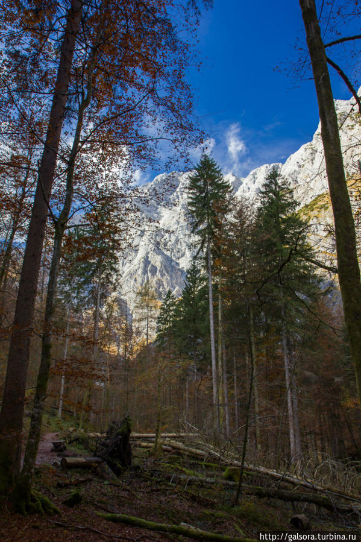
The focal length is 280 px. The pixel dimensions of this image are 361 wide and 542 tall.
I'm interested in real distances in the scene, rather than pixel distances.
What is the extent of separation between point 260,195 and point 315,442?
62.4 ft

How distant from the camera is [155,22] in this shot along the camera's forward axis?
5996 mm

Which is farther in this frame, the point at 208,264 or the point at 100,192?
the point at 208,264

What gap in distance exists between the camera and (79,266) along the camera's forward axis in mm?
17000

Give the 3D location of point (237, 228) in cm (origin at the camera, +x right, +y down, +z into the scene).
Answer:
(291, -220, 1414)

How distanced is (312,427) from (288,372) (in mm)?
10039

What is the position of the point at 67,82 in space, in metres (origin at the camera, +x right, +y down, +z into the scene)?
(-2.39, -3.98, 5.80)

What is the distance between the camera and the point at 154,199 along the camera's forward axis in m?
6.29

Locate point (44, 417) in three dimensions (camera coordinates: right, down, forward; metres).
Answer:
(-8.48, 9.12, 17.12)

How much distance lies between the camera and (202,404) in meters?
25.1

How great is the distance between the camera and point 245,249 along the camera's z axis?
13.2 meters

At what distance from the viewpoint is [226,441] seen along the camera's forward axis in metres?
8.25

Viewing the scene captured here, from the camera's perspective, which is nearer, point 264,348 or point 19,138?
point 19,138

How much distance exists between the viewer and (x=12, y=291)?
37.2 feet

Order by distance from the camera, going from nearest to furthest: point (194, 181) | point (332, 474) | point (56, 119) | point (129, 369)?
point (56, 119) < point (332, 474) < point (194, 181) < point (129, 369)

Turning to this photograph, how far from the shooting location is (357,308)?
103 inches

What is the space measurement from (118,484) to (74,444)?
510cm

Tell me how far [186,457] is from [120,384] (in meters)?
17.2

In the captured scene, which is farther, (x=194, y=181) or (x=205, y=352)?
(x=205, y=352)

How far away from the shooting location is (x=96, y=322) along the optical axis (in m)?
15.8

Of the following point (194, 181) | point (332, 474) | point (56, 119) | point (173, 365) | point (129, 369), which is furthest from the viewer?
point (129, 369)

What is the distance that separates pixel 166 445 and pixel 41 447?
417 centimetres

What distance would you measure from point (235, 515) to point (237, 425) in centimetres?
1354
